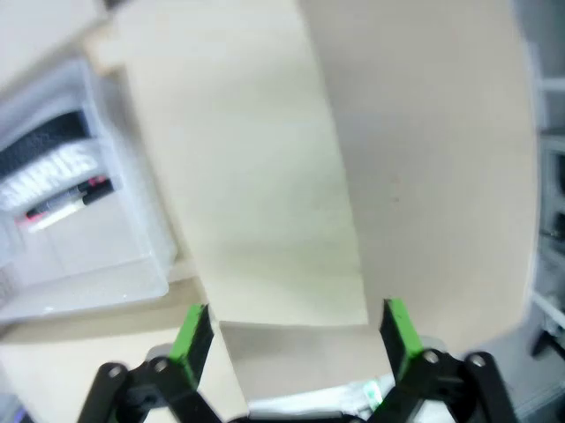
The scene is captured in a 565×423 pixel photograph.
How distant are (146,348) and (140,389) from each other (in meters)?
0.200

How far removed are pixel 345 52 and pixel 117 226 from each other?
29.9 centimetres

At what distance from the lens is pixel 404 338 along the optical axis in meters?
0.106

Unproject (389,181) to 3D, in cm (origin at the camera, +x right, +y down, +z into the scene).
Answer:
(11.1, -3.9, 31.8)

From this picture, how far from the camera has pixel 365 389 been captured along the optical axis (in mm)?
567

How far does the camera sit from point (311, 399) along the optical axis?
59.4 cm

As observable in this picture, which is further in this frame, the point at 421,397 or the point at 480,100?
the point at 480,100

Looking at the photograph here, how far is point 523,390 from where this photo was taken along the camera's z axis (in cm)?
168.4

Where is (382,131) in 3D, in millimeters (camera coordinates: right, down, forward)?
(100, -88, 301)

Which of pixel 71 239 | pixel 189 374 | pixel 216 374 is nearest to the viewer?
pixel 189 374

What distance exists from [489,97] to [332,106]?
19.0 cm

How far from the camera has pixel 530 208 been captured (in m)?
0.339

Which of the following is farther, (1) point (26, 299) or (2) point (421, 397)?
(1) point (26, 299)

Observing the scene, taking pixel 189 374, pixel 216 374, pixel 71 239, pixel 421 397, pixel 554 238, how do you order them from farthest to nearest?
pixel 554 238 > pixel 71 239 > pixel 216 374 > pixel 189 374 > pixel 421 397

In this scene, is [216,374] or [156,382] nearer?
[156,382]

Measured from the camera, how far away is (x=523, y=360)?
5.104ft

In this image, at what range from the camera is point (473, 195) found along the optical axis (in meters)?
0.327

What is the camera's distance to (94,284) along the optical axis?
342mm

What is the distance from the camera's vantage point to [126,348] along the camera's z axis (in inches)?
10.23

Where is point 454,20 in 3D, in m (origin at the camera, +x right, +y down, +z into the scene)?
(0.186, -0.217, 0.263)

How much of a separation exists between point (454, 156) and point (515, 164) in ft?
0.327

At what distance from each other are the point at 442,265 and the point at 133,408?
0.365 meters

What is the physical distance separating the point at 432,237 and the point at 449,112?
143 mm
